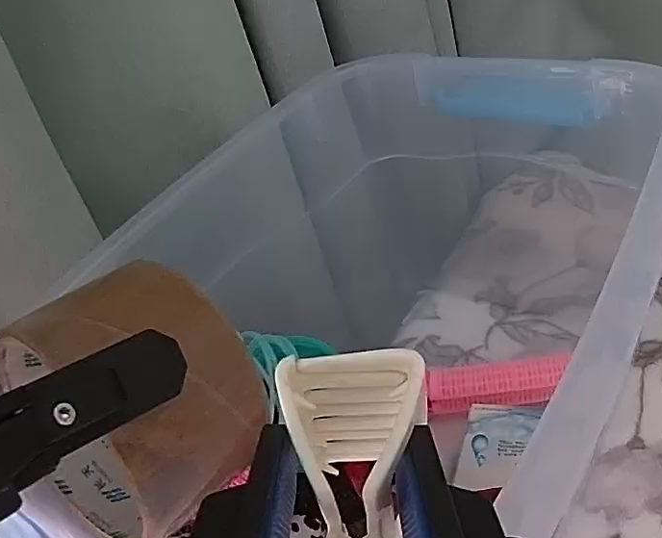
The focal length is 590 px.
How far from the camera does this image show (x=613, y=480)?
23.8 centimetres

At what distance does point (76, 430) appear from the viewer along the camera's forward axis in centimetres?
12.2

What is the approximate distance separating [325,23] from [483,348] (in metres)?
0.23

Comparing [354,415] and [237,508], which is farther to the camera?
[354,415]

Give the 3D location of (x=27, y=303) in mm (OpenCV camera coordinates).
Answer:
(-144, 16, 255)

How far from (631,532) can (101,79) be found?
343 mm

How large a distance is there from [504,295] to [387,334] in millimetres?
76

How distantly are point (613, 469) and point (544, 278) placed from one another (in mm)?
137

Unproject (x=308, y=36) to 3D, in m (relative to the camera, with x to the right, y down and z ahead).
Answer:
(-0.015, -0.150, 0.360)

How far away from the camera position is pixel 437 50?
1.169 ft

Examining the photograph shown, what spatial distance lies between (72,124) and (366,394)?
25.0 centimetres

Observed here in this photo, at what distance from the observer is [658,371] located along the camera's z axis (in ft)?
0.90

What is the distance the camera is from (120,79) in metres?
0.30

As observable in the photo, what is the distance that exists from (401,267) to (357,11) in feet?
0.54

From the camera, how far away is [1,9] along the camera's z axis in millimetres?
244

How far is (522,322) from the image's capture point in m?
0.33

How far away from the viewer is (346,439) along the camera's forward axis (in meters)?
0.11

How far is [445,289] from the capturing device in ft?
1.20

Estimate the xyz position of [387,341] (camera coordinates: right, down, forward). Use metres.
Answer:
(0.034, 0.044, 0.358)
